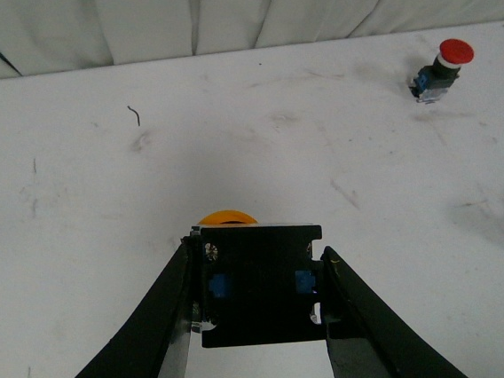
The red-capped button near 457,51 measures 35 millimeters across.
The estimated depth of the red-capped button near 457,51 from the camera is 396 millimeters.
